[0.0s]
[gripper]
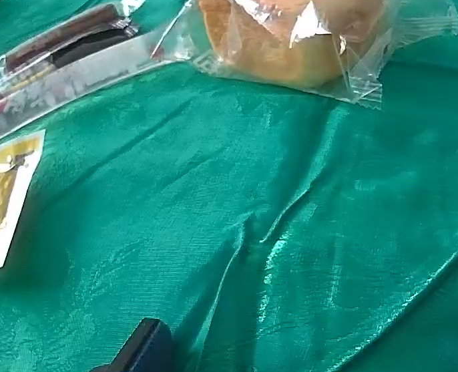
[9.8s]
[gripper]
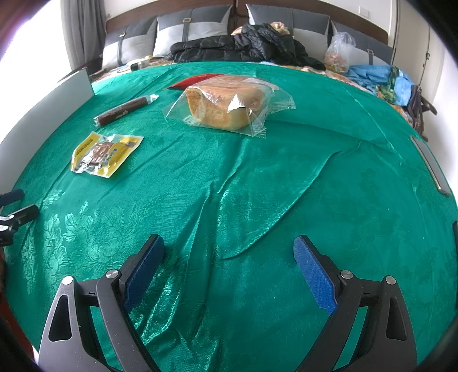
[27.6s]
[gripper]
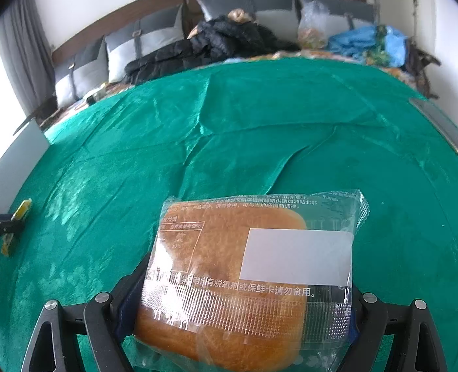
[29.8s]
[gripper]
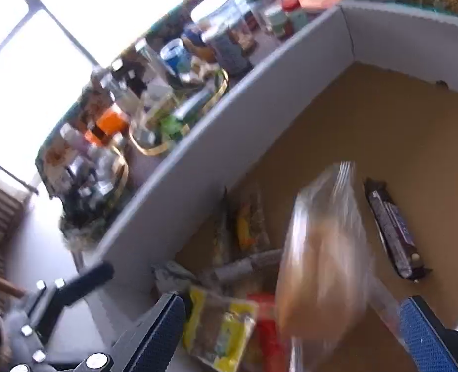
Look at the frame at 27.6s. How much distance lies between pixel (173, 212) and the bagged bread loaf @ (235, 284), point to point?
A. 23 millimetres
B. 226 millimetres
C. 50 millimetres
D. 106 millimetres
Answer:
C
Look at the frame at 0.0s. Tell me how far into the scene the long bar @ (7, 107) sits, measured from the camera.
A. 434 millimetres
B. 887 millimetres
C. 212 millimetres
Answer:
C
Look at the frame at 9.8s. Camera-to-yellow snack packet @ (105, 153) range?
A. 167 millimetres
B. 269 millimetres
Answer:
A
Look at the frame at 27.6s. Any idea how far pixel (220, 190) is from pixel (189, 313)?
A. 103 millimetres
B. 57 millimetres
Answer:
A
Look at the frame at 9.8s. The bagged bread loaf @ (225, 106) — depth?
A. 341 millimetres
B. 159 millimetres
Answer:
B
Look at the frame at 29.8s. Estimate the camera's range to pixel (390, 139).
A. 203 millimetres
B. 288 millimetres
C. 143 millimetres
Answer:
B
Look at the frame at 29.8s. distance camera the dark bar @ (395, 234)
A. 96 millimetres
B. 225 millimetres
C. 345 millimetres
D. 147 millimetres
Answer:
B
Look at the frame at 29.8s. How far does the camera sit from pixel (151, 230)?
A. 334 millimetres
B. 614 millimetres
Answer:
A
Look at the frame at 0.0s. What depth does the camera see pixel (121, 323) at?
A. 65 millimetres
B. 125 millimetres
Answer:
B
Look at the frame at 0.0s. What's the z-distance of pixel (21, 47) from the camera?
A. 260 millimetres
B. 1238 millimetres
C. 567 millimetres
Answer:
A
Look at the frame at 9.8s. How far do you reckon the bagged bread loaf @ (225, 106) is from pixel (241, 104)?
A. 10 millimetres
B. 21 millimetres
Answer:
B
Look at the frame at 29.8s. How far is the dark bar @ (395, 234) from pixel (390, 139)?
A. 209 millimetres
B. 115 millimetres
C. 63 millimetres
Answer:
B
